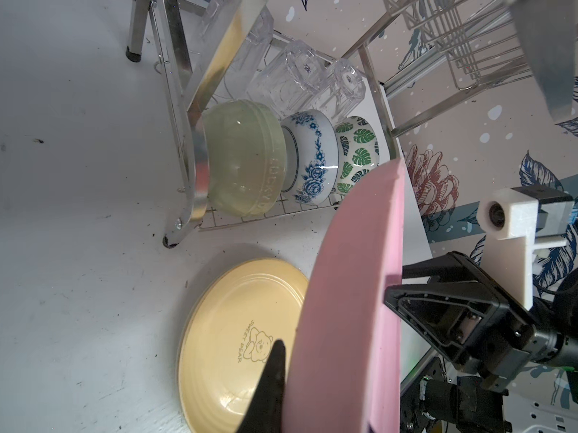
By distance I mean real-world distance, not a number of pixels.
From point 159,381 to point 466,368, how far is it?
288 millimetres

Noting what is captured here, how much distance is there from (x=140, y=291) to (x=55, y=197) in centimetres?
11.5

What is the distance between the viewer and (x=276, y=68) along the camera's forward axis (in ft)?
0.997

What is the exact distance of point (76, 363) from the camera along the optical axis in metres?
0.230

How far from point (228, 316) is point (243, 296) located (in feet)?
0.091

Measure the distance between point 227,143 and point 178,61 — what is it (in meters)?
0.063

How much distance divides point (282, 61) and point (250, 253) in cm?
23.6

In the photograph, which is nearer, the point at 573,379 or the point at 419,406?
the point at 573,379

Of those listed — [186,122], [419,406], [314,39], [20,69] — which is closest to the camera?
[186,122]

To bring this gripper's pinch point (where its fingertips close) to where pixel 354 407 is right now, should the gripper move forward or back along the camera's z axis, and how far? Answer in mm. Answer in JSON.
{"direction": "back", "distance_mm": 39}

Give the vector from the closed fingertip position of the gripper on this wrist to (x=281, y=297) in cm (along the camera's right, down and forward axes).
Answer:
(-1.5, 5.9, 25.6)

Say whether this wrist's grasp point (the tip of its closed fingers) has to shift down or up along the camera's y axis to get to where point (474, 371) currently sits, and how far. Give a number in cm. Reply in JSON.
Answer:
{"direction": "down", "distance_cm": 7.1}

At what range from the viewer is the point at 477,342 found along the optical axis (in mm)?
193

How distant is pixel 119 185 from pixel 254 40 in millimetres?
210

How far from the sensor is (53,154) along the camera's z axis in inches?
9.95

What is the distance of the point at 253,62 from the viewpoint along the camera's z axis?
291mm

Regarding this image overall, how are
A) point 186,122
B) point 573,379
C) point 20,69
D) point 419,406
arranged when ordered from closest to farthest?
1. point 186,122
2. point 573,379
3. point 20,69
4. point 419,406

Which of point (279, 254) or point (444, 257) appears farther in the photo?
point (279, 254)

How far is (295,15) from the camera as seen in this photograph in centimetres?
51.6

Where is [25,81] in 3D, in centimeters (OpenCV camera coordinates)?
(-25.9, -12.5, 25.3)

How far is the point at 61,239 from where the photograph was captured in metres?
0.242

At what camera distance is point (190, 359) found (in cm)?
26.5

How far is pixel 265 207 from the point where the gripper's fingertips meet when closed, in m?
0.160

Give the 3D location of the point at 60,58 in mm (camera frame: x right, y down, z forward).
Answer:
(-246, -160, 274)

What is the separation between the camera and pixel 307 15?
1.713 ft

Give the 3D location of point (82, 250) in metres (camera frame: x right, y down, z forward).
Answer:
(-0.199, 0.031, 0.249)

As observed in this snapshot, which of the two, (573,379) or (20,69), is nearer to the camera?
(573,379)
